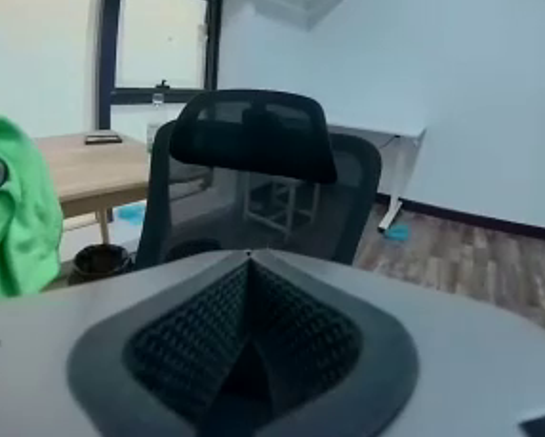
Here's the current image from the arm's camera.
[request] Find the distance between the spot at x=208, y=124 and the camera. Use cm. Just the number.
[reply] 59
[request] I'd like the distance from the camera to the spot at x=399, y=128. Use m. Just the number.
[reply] 1.98
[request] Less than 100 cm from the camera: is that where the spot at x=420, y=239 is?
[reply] no
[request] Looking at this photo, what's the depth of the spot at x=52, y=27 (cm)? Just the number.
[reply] 102
